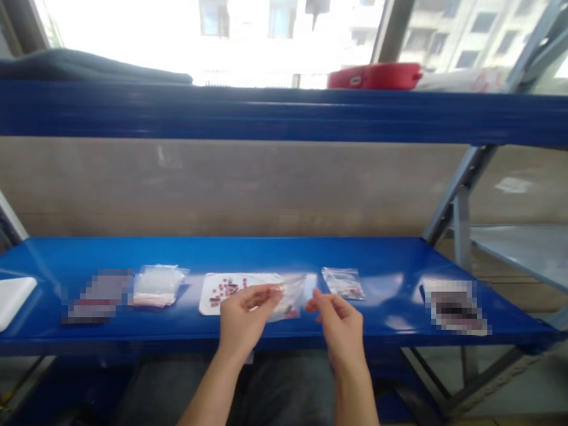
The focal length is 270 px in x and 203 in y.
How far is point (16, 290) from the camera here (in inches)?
16.82

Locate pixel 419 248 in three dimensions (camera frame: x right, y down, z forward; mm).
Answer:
(400, 146, 853)

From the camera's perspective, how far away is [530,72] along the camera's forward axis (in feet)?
1.986

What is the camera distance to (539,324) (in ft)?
1.638

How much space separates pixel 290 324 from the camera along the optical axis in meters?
0.395

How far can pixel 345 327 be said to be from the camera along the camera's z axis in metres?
0.318

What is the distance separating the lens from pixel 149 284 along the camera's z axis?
18.46 inches

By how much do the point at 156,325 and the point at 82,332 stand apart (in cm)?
12.9

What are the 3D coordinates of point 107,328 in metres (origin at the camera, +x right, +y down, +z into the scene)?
(-0.308, 0.267, 0.418)

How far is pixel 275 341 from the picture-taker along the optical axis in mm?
602

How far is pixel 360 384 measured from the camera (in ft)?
0.920

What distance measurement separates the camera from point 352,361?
29.3 cm

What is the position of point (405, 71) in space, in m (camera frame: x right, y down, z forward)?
(0.102, -0.160, 0.264)

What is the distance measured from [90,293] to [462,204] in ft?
2.888

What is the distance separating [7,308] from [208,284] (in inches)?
13.17

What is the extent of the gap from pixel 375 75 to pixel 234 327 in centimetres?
36.6
